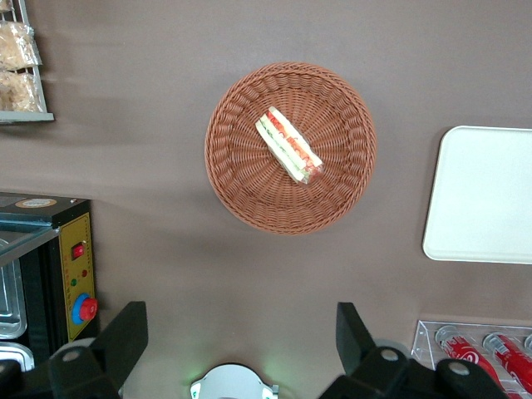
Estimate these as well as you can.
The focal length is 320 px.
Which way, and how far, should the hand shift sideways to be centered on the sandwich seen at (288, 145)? Maybe 4.7cm to the right.
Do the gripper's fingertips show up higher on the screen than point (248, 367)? Yes.
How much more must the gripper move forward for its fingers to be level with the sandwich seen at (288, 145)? 36.4cm.
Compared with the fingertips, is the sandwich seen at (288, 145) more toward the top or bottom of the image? The sandwich seen at (288, 145) is nearer the top of the image than the fingertips.
